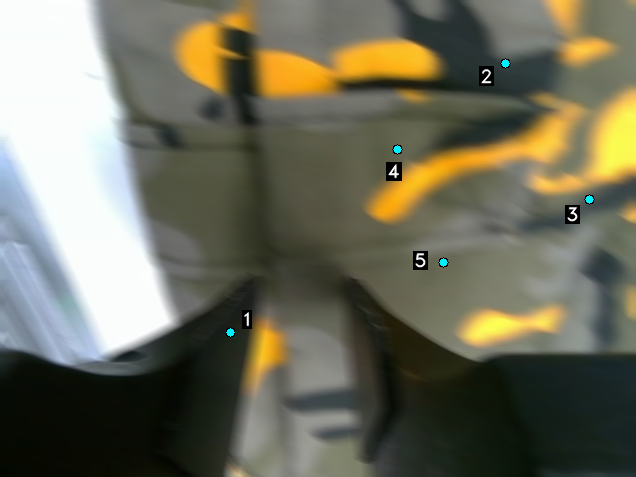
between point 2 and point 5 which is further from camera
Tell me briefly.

It's point 5.

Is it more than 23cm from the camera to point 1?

no

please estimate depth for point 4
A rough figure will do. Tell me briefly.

14cm.

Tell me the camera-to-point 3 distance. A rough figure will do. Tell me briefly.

Approximately 16cm.

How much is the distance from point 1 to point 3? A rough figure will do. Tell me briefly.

roughly 15cm

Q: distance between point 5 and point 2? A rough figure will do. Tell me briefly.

Around 8cm, point to point.

